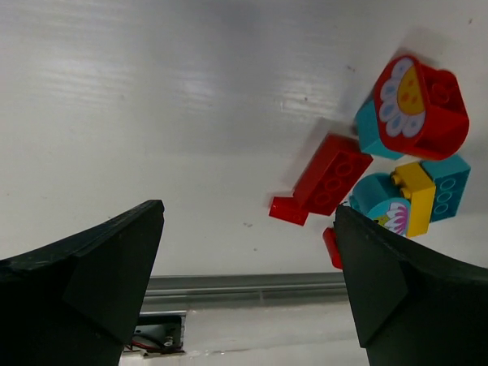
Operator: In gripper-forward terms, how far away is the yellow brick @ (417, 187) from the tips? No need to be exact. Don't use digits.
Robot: Seven centimetres
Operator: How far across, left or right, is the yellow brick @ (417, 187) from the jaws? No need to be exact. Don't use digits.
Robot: Thirteen centimetres right
